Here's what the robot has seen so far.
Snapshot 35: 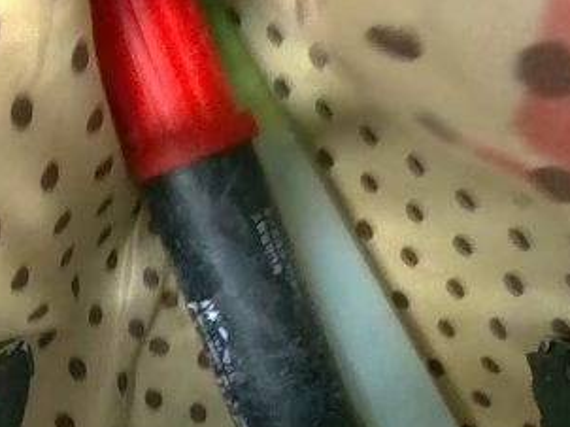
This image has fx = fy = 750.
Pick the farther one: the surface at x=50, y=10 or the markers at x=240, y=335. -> As for the surface at x=50, y=10 and the markers at x=240, y=335, the farther away is the markers at x=240, y=335.
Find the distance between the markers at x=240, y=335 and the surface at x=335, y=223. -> The straight-line distance between the markers at x=240, y=335 and the surface at x=335, y=223 is 27 mm.
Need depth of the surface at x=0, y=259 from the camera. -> The range from the camera to the surface at x=0, y=259 is 91 mm.
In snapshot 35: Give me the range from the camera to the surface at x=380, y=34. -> The distance from the camera to the surface at x=380, y=34 is 76 mm.
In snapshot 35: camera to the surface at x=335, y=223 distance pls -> The surface at x=335, y=223 has a depth from the camera of 125 mm.
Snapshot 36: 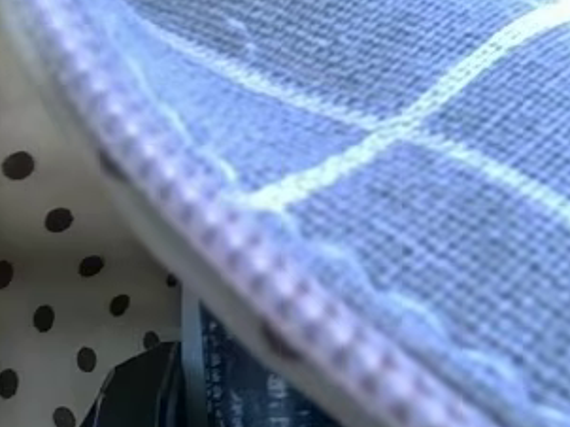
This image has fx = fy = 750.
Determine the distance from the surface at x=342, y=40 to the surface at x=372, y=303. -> Taking depth into account, the surface at x=342, y=40 and the surface at x=372, y=303 are 31 mm apart.
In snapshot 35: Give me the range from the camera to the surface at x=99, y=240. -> The depth at the surface at x=99, y=240 is 112 mm.
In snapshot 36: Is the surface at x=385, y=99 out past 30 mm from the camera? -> Yes.
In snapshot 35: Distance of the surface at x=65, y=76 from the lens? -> The surface at x=65, y=76 lies at roughly 92 mm from the camera.
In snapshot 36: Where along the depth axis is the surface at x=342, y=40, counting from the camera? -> As far as I can tell, the surface at x=342, y=40 is 74 mm from the camera.
